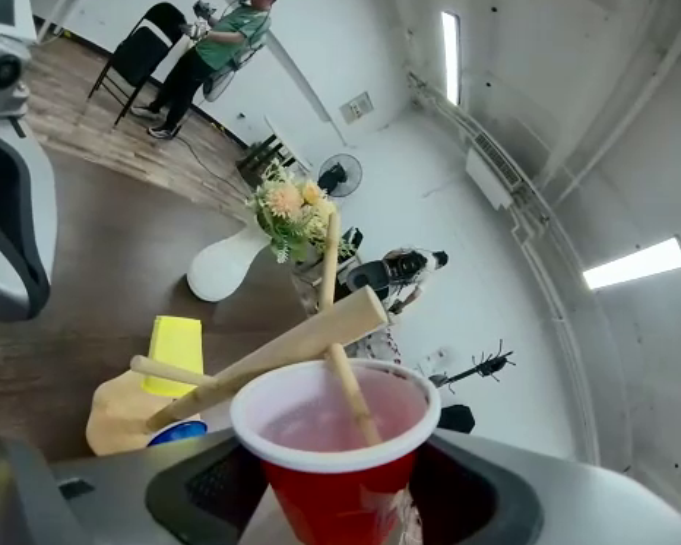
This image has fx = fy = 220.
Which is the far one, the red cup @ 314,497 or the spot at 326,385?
the spot at 326,385

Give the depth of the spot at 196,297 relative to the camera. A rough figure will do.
0.4m

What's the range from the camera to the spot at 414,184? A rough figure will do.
3.5m

